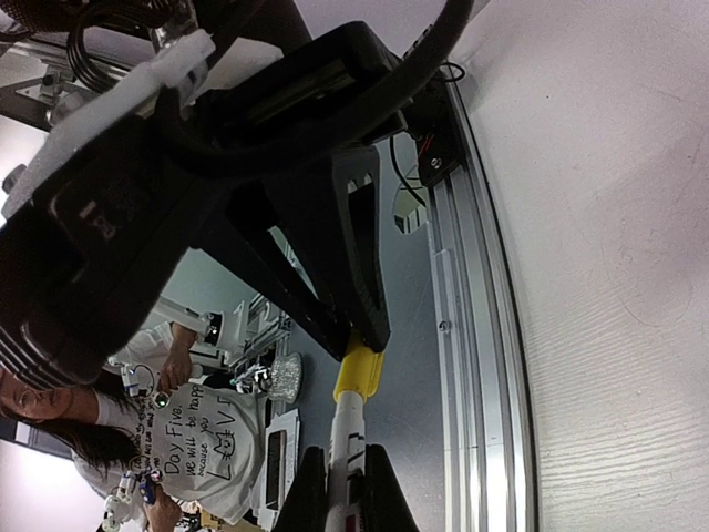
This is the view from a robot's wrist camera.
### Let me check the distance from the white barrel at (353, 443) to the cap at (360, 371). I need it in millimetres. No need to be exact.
33 mm

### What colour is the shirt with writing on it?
White with black lettering

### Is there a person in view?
Yes, a person with long dark hair is visible in the background.

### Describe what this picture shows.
Black robot grippers hold a marker-like object beside a pale table edge with a metal rail, while a person in a printed T-shirt is in the background.

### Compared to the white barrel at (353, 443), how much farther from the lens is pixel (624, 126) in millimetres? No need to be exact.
145 mm

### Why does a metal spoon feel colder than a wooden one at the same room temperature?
Metal conducts heat away from your hand faster than wood does.

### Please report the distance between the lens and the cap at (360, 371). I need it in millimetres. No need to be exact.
130 mm

